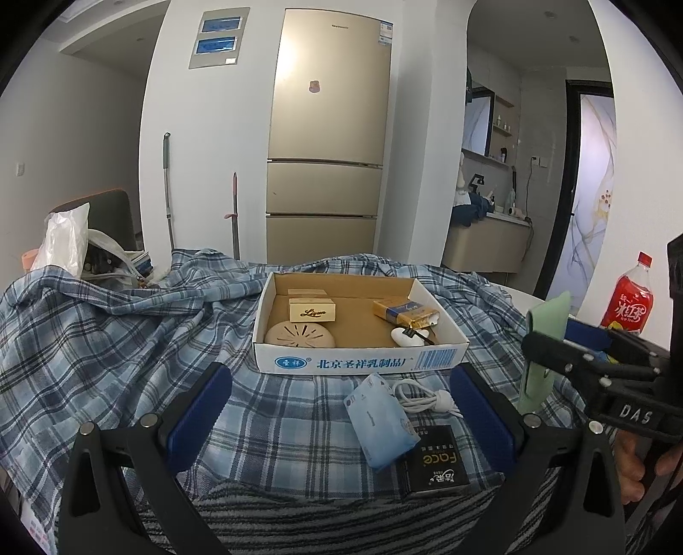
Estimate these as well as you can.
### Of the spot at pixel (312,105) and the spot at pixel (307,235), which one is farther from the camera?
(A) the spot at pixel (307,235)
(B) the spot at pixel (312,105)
(A)

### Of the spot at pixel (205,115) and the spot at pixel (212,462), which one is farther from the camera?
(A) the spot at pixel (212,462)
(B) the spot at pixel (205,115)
(B)

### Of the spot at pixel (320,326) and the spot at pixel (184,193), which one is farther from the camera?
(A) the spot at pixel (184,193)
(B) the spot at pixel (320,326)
(A)

